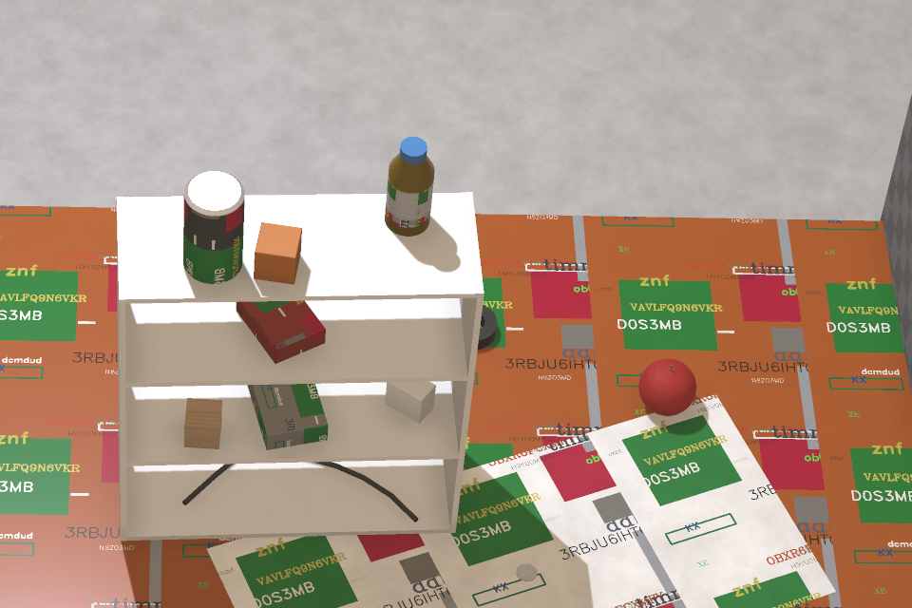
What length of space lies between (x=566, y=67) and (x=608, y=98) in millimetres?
96

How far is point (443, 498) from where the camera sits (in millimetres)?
4108

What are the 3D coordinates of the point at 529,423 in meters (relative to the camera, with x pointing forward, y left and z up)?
(4.204, -0.092, -0.149)

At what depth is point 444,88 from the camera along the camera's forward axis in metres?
5.610

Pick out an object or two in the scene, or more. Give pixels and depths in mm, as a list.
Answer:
- coin (526, 572): 4051 mm
- box (289, 414): 3950 mm

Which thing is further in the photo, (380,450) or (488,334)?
(488,334)

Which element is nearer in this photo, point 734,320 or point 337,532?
point 337,532

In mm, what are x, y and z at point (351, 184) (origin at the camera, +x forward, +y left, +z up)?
(5454, 169, 194)

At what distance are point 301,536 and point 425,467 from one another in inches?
7.23

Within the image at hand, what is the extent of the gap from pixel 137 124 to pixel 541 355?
142.9 centimetres

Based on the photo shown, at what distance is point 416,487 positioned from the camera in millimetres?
4115

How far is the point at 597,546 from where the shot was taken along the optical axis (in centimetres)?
408.6

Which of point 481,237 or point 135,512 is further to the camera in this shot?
point 481,237

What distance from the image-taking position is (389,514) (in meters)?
4.086

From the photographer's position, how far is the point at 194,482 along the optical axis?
409.7cm

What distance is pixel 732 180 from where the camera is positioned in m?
5.520

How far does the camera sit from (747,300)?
14.311 ft

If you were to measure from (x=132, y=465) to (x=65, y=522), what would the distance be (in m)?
0.170
